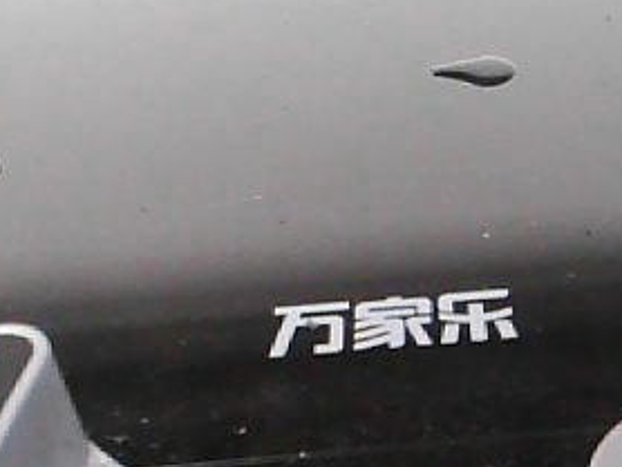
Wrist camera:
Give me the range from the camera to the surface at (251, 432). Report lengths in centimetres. Roughly 18.8 centimetres
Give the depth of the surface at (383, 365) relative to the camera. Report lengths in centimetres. Roughly 19.8 centimetres
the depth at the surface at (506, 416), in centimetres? Roughly 18.3 centimetres
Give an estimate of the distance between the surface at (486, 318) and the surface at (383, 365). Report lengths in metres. Roughly 0.023 metres
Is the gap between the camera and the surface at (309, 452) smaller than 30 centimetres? Yes
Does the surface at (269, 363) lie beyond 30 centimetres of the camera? No
